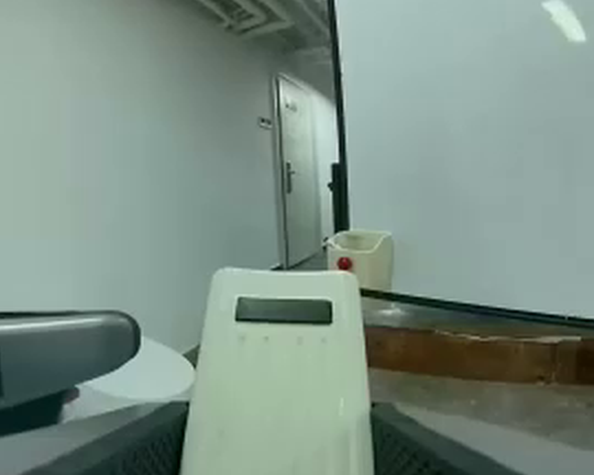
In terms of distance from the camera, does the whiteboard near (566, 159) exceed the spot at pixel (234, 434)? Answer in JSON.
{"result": true}
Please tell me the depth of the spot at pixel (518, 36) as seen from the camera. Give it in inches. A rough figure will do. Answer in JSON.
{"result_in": 20}
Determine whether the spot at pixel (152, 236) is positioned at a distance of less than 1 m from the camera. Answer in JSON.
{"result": false}
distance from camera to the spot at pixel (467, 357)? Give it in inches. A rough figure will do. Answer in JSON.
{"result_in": 68}
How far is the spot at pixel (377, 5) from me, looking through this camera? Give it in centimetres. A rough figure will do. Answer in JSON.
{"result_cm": 68}
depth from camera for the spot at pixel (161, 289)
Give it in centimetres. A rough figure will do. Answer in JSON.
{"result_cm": 197}
